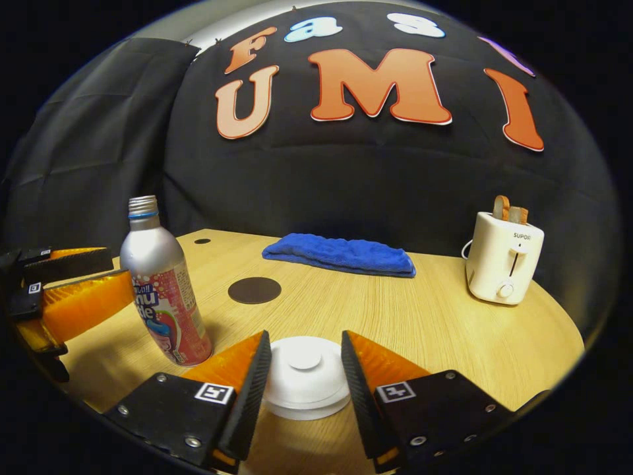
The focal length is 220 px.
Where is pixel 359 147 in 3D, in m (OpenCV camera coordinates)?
(0.113, -0.260, 0.485)

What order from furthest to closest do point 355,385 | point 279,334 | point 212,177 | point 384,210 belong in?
point 212,177 → point 384,210 → point 279,334 → point 355,385

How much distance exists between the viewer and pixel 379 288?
37.0 cm

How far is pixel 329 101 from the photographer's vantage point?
46.3cm

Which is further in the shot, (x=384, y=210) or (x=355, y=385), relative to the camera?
(x=384, y=210)

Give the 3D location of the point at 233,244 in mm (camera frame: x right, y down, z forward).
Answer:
(-257, 23, 612)

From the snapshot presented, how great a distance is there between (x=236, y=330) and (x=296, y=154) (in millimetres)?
521

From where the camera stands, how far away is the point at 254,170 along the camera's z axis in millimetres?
631

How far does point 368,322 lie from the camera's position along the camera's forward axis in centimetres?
26.9

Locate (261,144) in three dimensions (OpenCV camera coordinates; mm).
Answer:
(-169, -333, 589)

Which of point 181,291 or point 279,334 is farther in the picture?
point 279,334

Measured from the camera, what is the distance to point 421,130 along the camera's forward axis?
395mm

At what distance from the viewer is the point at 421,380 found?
0.063 m

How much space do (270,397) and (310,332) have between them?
159 millimetres

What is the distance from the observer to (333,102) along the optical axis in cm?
45.9

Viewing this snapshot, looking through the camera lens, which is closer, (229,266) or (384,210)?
(229,266)

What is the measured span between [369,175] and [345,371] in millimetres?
494

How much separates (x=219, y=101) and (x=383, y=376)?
95.8cm

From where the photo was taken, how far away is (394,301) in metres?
0.323

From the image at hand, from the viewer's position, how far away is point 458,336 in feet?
0.688

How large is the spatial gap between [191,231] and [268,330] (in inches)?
32.65

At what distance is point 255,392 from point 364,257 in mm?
406

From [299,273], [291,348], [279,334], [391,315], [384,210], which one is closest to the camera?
[291,348]
